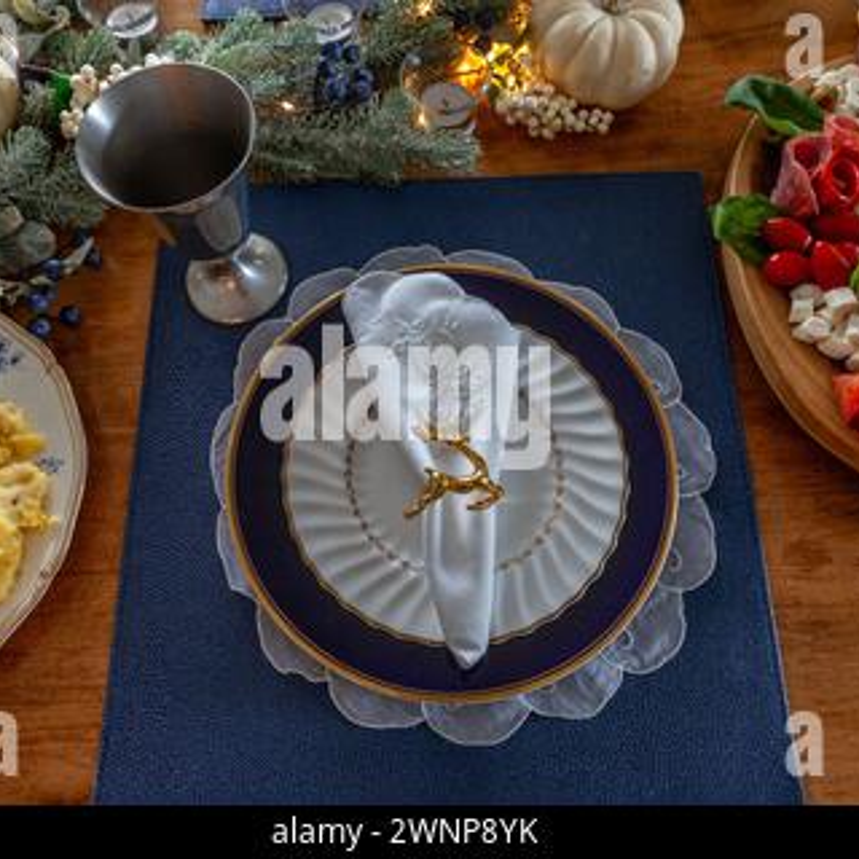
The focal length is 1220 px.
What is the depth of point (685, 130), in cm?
84.8
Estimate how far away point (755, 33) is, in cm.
87.8
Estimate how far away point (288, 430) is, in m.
0.729
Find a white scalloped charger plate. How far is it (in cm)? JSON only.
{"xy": [527, 530], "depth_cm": 70.1}
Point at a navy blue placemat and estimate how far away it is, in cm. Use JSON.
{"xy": [291, 723], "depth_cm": 69.9}
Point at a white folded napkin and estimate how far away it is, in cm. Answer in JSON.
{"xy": [441, 412], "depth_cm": 70.7}
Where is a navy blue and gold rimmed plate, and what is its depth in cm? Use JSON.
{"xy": [511, 653], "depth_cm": 67.3}
